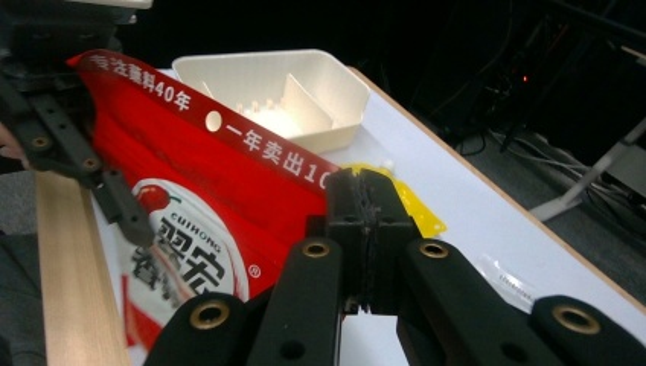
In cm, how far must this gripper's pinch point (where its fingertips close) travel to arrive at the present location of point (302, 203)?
1.6

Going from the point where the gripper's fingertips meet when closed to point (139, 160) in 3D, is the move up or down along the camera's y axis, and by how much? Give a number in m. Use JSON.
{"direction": "up", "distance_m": 0.020}

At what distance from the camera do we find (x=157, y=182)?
0.164m

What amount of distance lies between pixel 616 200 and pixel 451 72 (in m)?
1.074

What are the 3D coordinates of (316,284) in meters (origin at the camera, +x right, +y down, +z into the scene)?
(-0.001, 0.019, 0.061)

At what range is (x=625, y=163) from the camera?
1.364 m

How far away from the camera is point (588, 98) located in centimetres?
173.8

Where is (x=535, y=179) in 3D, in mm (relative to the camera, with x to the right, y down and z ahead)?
(1127, -24, 1731)

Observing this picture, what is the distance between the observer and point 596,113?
1733 millimetres

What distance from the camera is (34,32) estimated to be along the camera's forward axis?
0.517 feet

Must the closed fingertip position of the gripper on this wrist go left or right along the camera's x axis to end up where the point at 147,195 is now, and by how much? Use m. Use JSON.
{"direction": "left", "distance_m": 0.097}

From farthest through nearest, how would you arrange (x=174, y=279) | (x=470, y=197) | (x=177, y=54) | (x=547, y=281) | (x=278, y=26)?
(x=278, y=26), (x=177, y=54), (x=470, y=197), (x=547, y=281), (x=174, y=279)

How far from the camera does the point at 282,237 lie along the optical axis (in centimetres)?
12.5

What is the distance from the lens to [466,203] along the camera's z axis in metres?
0.466

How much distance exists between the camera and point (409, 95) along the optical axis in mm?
1687

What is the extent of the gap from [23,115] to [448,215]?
0.429 metres

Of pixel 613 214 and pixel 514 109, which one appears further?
pixel 514 109

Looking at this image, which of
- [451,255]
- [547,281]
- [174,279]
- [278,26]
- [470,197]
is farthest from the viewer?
[278,26]

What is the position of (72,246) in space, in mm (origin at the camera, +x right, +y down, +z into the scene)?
(-246, 62, 324)

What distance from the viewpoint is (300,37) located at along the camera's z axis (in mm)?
1557

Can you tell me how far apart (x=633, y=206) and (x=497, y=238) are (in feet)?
5.861

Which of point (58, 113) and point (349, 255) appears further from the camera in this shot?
point (58, 113)

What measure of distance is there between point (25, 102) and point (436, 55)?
1609mm

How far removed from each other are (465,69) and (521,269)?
4.275ft

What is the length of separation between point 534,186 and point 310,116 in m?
1.641

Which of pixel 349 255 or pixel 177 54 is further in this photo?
pixel 177 54

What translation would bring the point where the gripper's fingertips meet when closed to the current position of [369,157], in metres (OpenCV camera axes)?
(0.063, -0.047, 0.385)
